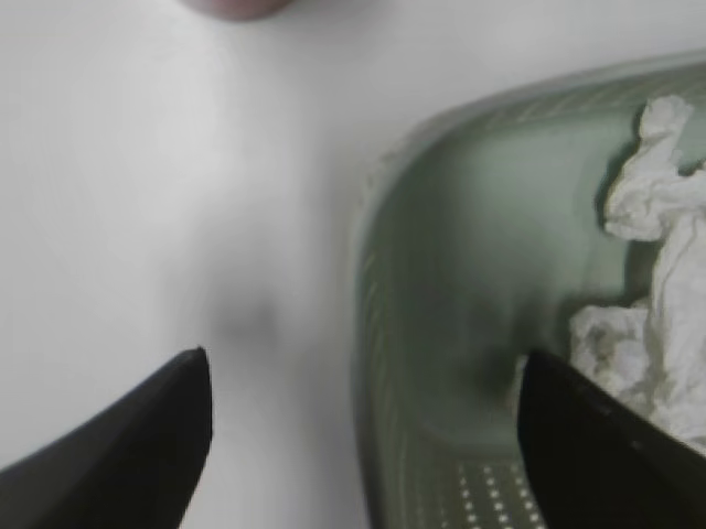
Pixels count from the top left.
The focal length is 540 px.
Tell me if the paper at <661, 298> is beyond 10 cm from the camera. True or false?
True.
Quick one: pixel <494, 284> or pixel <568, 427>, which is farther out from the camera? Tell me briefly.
Pixel <494, 284>, I'd say.
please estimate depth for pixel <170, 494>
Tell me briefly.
Roughly 9.8 cm from the viewpoint.
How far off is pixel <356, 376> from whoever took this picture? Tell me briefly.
Somewhere near 19.5 cm.
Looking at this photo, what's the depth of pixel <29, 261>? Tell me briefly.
About 17.8 cm.
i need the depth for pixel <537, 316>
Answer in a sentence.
It's 18.5 cm away.
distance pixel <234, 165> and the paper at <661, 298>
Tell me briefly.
Approximately 14.5 cm.
